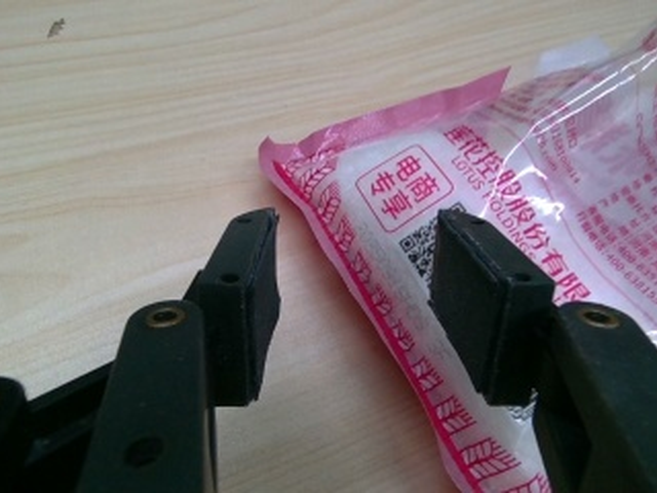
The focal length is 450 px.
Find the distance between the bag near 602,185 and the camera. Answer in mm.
137mm
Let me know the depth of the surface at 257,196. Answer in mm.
173mm
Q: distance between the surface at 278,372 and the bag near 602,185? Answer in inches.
4.5in
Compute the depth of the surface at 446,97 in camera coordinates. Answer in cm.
17.0cm
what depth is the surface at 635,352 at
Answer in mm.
63mm
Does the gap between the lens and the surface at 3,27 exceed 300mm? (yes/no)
No
